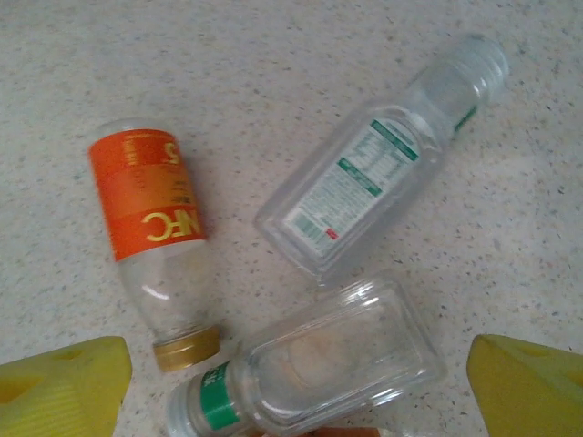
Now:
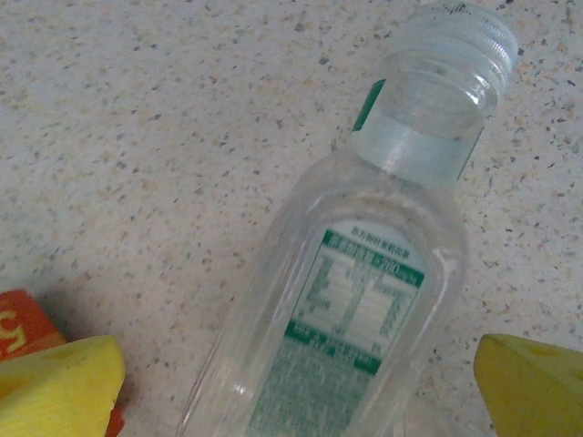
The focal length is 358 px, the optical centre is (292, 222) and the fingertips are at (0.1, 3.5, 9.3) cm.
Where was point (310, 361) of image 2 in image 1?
[345, 180]
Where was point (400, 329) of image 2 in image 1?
[397, 178]
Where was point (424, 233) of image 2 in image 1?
[424, 136]
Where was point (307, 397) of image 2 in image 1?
[338, 197]
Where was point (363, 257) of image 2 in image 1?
[389, 137]
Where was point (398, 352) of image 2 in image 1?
[392, 190]
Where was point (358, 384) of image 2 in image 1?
[367, 199]
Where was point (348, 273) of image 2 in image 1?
[379, 143]
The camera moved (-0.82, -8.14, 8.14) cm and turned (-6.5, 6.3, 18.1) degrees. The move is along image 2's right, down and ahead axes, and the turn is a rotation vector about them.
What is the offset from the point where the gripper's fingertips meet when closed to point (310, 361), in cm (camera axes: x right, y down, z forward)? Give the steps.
Same point in image 1: (345, 180)
Lens distortion: small
Without the rotation = (345, 180) rotated by (6.5, -6.3, -18.1) degrees = (284, 131)
Disparity in y = 131 - 361 = -230 px
Pixels from centre = 131 - 222 = -91 px
Depth = (focal length * move down - pixels from centre * move ahead) / disparity = (358 * (-8.14) - (-91) * 8.14) / (-230) = (-2914.12 - (-740.74)) / (-230) = -2173.38 / (-230) = 9.4 cm
Right of the camera = (x - centre x) * depth / focal length = (310 - 292) * 9.4 / 358 = 0.5 cm
Down from the camera = (y - centre y) * depth / focal length = (361 - 222) * 9.4 / 358 = 3.6 cm
From the fingertips = (right, down, depth) - fingertips = (0.5, 3.6, 9.4) - (0.1, 3.5, 9.3) = (0.4, 0.1, 0.1) cm
Would closing now pinch that exact spot? yes
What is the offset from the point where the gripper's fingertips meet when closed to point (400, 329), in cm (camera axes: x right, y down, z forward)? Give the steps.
Same point in image 1: (397, 178)
Lens distortion: small
Without the rotation = (397, 178) rotated by (6.5, -6.3, -18.1) degrees = (333, 114)
Disparity in y = 114 - 329 = -215 px
Pixels from centre = 114 - 222 = -108 px
Depth = (focal length * move down - pixels from centre * move ahead) / disparity = (358 * (-8.14) - (-108) * 8.14) / (-215) = (-2914.12 - (-879.12)) / (-215) = -2035 / (-215) = 9.5 cm
Right of the camera = (x - centre x) * depth / focal length = (400 - 292) * 9.5 / 358 = 2.9 cm
Down from the camera = (y - centre y) * depth / focal length = (329 - 222) * 9.5 / 358 = 2.8 cm
From the fingertips = (right, down, depth) - fingertips = (2.9, 2.8, 9.5) - (0.1, 3.5, 9.3) = (2.8, -0.7, 0.2) cm
Would closing now pinch that exact spot? maybe
